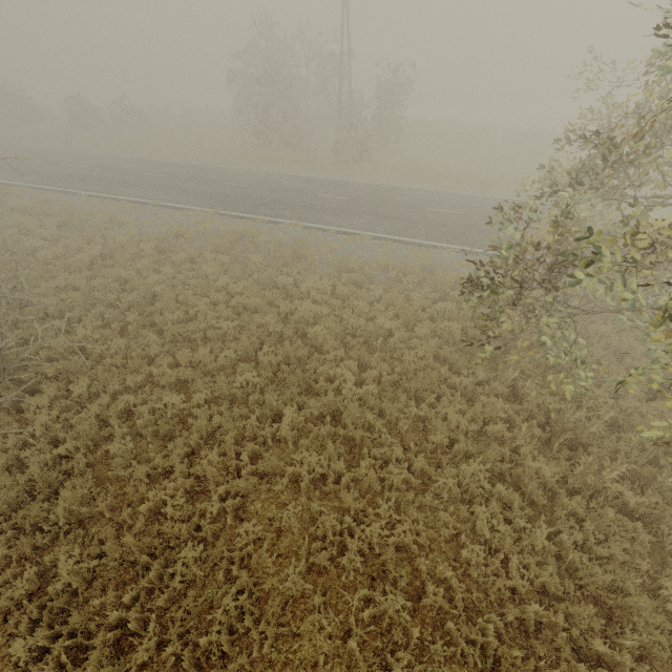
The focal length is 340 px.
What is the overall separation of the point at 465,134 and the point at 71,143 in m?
33.9

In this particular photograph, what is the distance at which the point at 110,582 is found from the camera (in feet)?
17.8

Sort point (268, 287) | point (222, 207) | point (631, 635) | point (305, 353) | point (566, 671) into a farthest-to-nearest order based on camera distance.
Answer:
1. point (222, 207)
2. point (268, 287)
3. point (305, 353)
4. point (631, 635)
5. point (566, 671)

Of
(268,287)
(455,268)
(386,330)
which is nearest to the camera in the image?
(386,330)

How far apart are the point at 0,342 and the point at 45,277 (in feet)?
27.6

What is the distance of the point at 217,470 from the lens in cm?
656

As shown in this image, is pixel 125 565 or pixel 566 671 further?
pixel 125 565

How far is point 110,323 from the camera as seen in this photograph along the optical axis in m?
10.0

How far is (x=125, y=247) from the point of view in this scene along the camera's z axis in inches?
525

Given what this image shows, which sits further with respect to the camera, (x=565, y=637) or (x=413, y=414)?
(x=413, y=414)

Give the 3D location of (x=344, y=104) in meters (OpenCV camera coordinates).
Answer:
(0.70, -18.23, 26.45)

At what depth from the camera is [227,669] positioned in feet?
15.3

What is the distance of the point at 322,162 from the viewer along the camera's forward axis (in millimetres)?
24469

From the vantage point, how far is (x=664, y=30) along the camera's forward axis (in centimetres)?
462

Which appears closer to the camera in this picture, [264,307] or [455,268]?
[264,307]

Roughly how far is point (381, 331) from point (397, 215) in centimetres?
888

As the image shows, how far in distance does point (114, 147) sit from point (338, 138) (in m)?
17.6

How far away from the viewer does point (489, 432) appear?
748 cm

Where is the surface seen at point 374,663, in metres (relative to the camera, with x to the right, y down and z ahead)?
(0.54, 4.62, 4.74)

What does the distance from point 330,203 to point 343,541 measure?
51.0ft

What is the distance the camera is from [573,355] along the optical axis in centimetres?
637
